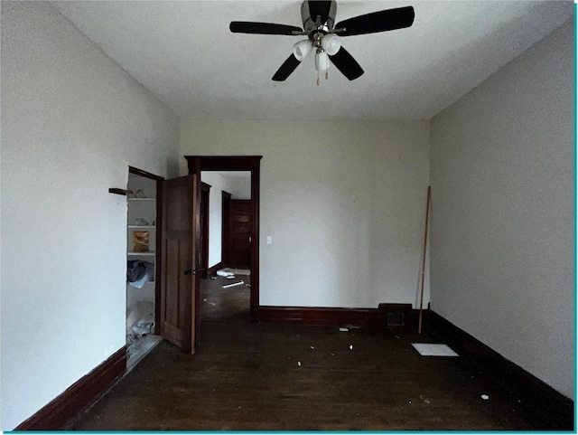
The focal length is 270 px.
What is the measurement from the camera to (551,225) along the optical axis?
1.90 metres

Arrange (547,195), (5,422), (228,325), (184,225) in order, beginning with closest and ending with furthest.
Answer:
(5,422) < (547,195) < (184,225) < (228,325)

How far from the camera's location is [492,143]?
2.51 m

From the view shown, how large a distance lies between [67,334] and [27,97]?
1538mm

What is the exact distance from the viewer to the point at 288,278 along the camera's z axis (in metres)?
3.72

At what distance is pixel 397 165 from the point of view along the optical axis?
3.70 m

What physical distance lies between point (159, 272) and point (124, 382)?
3.96 ft

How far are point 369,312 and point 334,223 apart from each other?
1.27 metres

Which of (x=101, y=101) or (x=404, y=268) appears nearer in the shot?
(x=101, y=101)

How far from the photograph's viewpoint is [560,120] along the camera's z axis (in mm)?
1852

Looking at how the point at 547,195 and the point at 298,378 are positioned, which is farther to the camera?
the point at 298,378

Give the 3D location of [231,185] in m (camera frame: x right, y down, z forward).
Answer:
(-1.81, -1.00, 8.56)

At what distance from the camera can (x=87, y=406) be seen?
201cm

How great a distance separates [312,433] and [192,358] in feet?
4.91

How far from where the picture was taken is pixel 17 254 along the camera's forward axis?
153cm

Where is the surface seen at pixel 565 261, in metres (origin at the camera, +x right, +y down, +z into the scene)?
(1.84, 0.29, 1.81)

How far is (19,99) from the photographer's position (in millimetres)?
1544

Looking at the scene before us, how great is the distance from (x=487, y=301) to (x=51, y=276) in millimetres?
3520

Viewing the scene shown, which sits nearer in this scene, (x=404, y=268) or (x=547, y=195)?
(x=547, y=195)

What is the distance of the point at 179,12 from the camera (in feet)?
5.88

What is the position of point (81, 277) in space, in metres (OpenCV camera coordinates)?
(-1.54, 0.44, 2.02)

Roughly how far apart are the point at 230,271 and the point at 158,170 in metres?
4.56

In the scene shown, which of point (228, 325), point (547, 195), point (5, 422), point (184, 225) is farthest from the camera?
point (228, 325)
